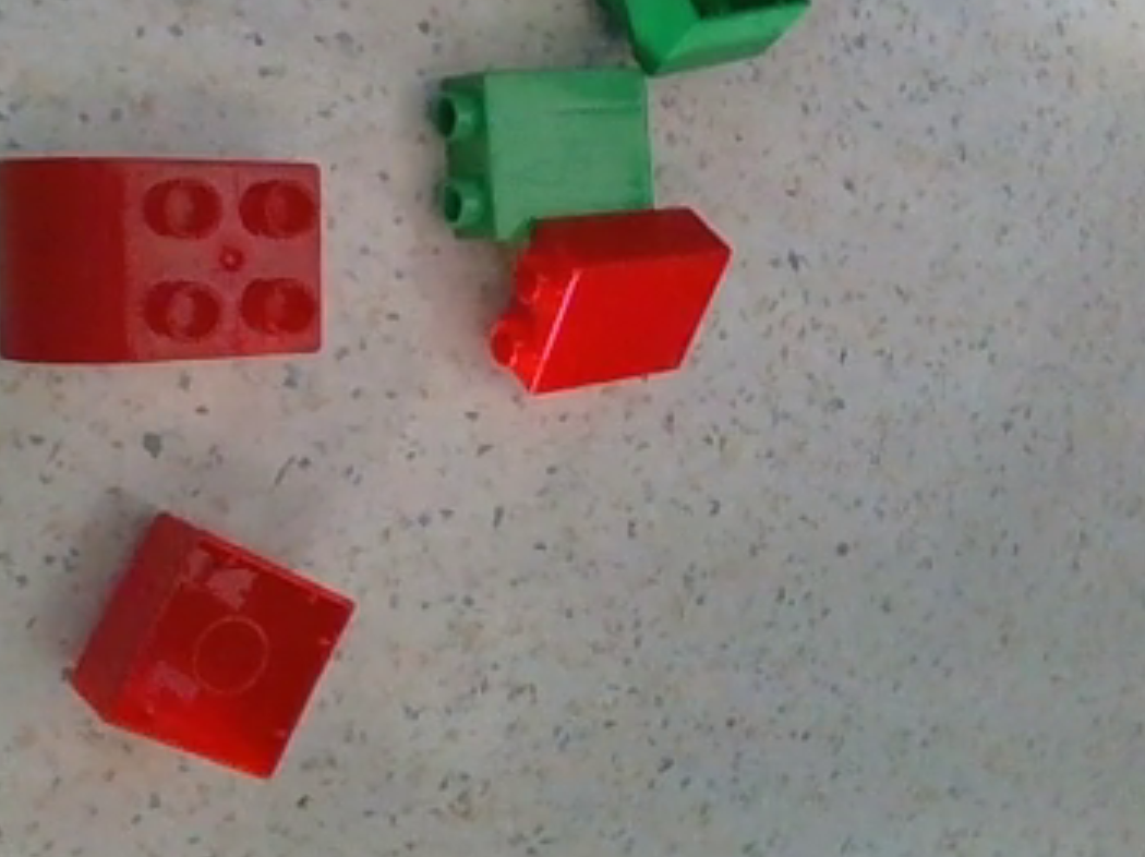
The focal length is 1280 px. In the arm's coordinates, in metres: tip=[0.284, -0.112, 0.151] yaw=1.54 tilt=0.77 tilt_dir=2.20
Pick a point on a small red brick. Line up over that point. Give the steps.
Small red brick: at (211, 642)
Where the gripper would land: (47, 493)
Error right in the image ≈ 0.019 m
Error up in the image ≈ -0.022 m
Image right, in the arm's axes = (cos(yaw), sin(yaw)) = (cos(1.54), sin(1.54)) = (0.031, 1.000)
Image up, in the arm's axes = (-sin(yaw), cos(yaw)) = (-1.000, 0.031)
Move = error right · image right + error up · image up = 0.019 · (0.031, 1.000) + (-0.022) · (-1.000, 0.031) = (0.023, 0.018) m
New position = tip + move = (0.284, -0.112) + (0.023, 0.018) = (0.307, -0.094) m
Length of the move = √(0.023² + 0.018²) = 0.029 m
Already lined up (within 0.02 m)? 0.029 ≥ 0.02, so no
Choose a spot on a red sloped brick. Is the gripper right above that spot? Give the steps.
Red sloped brick: at (158, 260)
Where the gripper would land: (47, 493)
Error right in the image ≈ 0.012 m
Error up in the image ≈ 0.037 m
Image right, in the arm's axes = (cos(yaw), sin(yaw)) = (cos(1.54), sin(1.54)) = (0.031, 1.000)
Image up, in the arm's axes = (-sin(yaw), cos(yaw)) = (-1.000, 0.031)
Move = error right · image right + error up · image up = 0.012 · (0.031, 1.000) + 0.037 · (-1.000, 0.031) = (-0.037, 0.013) m
New position = tip + move = (0.284, -0.112) + (-0.037, 0.013) = (0.247, -0.099) m
Length of the move = √((-0.037)² + 0.013²) = 0.039 m
Lined up (within 0.02 m)? 0.039 ≥ 0.02, so no
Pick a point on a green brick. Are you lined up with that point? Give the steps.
Green brick: at (551, 145)
Where the gripper would land: (47, 493)
Error right in the image ≈ 0.088 m
Error up in the image ≈ 0.059 m
Image right, in the arm's axes = (cos(yaw), sin(yaw)) = (cos(1.54), sin(1.54)) = (0.031, 1.000)
Image up, in the arm's axes = (-sin(yaw), cos(yaw)) = (-1.000, 0.031)
Move = error right · image right + error up · image up = 0.088 · (0.031, 1.000) + 0.059 · (-1.000, 0.031) = (-0.056, 0.090) m
New position = tip + move = (0.284, -0.112) + (-0.056, 0.090) = (0.228, -0.022) m
Length of the move = √((-0.056)² + 0.090²) = 0.106 m
Lined up (within 0.02 m)? 0.106 ≥ 0.02, so no
